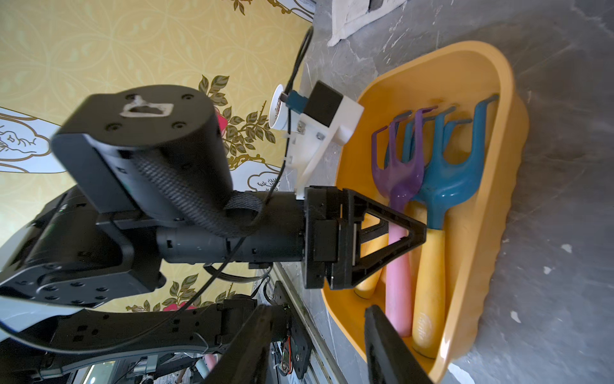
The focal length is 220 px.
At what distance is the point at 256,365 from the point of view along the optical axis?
77 millimetres

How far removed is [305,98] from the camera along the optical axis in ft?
0.60

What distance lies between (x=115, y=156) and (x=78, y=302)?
124 millimetres

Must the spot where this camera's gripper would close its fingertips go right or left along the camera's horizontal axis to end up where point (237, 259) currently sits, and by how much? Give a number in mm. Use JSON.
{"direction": "left", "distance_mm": 60}

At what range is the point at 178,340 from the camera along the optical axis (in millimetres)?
328

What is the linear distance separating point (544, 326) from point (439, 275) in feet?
0.21

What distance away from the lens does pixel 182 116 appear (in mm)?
116

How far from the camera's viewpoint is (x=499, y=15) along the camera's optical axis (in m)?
0.20

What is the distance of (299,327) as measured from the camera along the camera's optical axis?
398 mm

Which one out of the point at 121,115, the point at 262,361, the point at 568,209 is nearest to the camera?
the point at 262,361

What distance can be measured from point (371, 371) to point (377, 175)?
7.57 inches

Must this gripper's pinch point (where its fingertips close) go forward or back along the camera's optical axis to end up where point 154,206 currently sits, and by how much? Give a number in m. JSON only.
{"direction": "forward", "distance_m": 0.029}

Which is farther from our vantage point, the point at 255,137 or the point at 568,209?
the point at 255,137

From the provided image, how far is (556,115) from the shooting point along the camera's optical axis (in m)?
0.15

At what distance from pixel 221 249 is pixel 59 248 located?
0.299 ft

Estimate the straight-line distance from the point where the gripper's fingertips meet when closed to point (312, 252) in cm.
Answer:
5.4

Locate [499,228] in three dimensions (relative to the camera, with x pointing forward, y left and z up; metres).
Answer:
(0.156, -0.135, -0.024)

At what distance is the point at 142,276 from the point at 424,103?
0.942 ft

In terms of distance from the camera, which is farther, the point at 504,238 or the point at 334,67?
the point at 334,67

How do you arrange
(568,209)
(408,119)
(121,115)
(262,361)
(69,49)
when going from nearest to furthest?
(262,361), (121,115), (568,209), (408,119), (69,49)

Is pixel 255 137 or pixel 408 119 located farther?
pixel 255 137

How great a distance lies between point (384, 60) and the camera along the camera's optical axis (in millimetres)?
323

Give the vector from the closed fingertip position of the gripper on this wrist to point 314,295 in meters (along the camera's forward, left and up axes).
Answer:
(0.294, -0.001, -0.121)

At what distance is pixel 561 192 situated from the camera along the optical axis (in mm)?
146

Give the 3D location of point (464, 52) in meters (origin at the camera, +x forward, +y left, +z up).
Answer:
(0.151, -0.106, 0.092)

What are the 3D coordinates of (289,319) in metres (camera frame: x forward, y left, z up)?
(0.434, 0.048, -0.237)

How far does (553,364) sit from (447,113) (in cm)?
18.6
